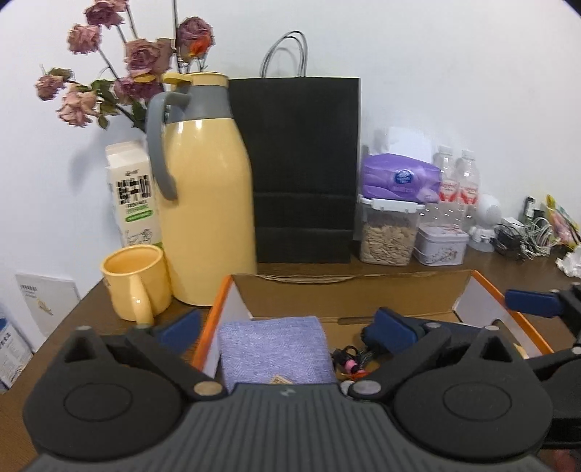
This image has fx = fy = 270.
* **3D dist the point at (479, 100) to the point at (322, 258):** 53.9 centimetres
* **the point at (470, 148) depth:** 51.0 centimetres
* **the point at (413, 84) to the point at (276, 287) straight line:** 50.4 centimetres
